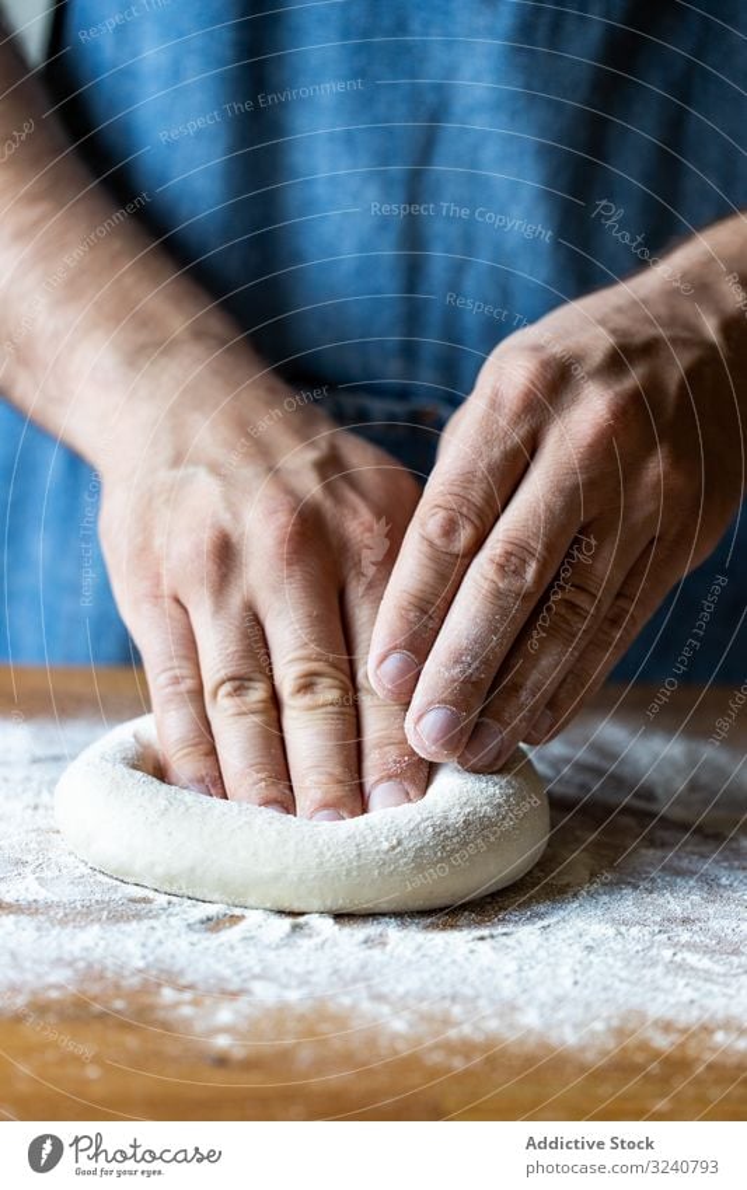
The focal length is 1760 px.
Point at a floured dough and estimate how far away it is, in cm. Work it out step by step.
Pixel: (300, 850)
Opposite edges: (60, 820), (540, 854)
Span in the image = √((540 − 60)² + (854 − 820)²) = 481 px
Physical span ≈ 18.5 cm
Depth = focal length × physical span ÷ span in the image = 1760 × 18.5 ÷ 481 = 67.7 cm
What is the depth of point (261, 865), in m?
0.66
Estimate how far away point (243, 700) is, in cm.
72.2
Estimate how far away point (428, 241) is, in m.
0.86
